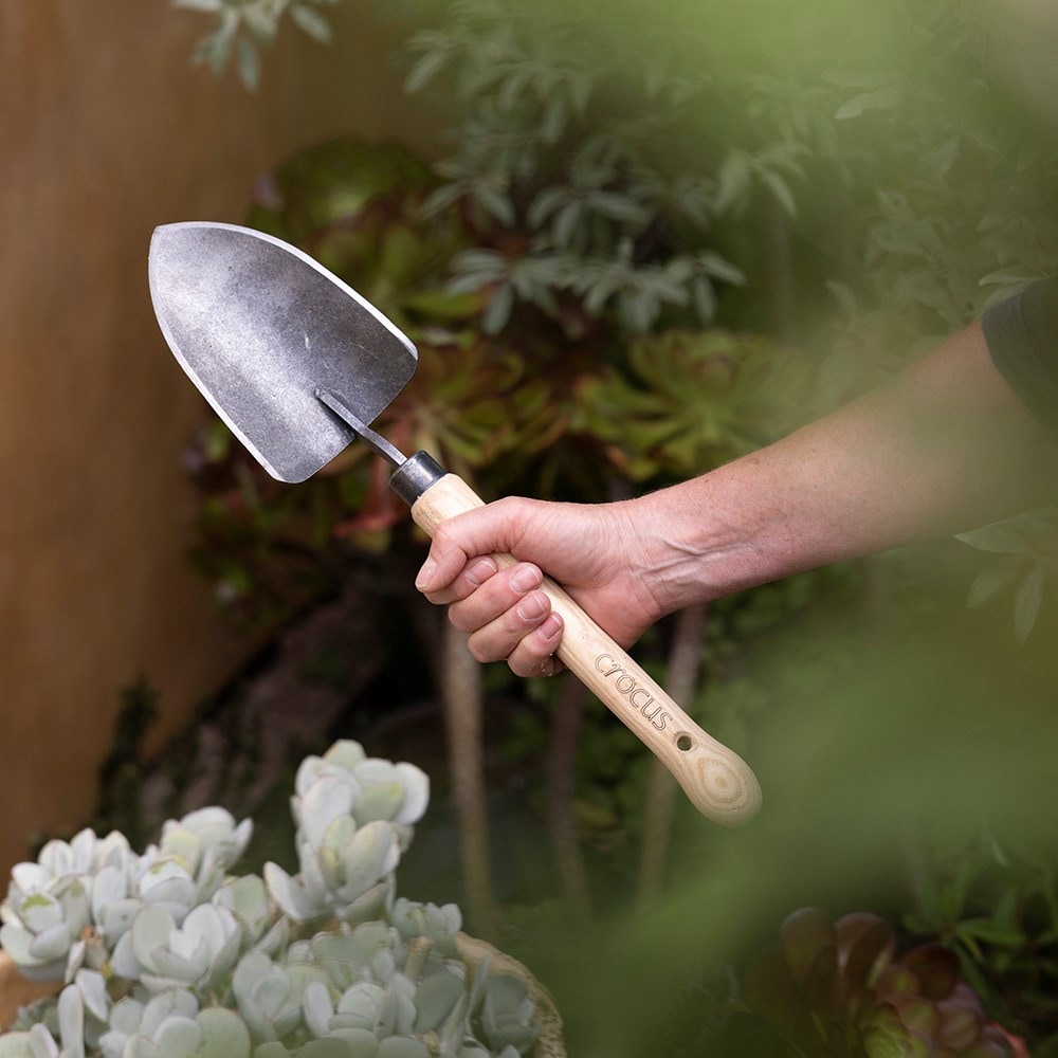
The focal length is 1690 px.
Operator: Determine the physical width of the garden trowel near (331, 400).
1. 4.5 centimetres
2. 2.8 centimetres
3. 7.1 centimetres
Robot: 3
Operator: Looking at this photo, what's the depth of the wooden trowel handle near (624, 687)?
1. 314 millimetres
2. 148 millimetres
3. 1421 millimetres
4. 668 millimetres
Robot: 4
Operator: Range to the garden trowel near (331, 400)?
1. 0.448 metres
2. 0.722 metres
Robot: 2
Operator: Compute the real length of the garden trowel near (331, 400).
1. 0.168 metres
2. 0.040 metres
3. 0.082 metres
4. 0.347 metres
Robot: 4
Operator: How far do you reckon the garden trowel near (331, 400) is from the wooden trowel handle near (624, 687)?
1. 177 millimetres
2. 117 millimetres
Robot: 1
